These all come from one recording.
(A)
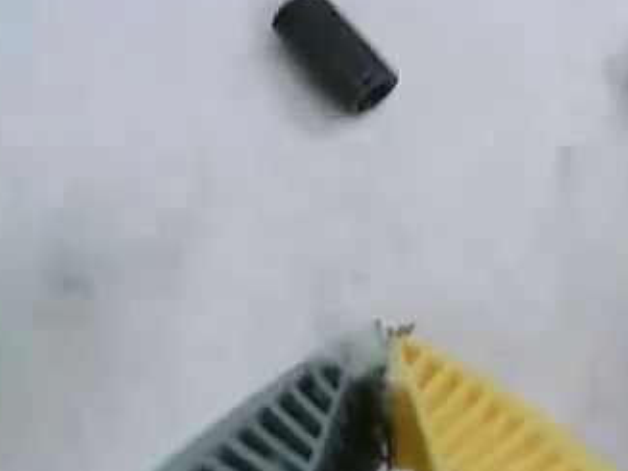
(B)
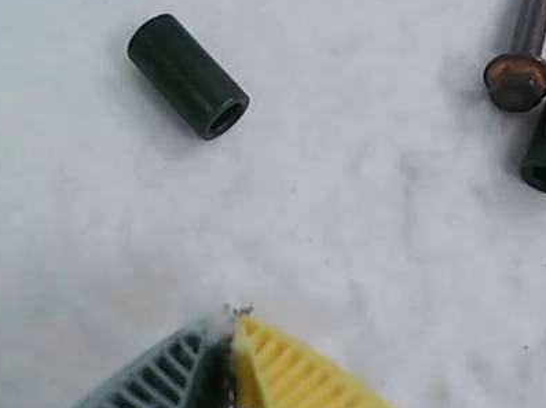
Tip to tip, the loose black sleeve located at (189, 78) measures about 0.038 m.
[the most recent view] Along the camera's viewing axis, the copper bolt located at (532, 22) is 0.199 m out.
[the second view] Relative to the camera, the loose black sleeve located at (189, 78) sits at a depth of 0.175 m.
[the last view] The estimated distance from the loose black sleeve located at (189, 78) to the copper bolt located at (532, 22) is 0.112 m.
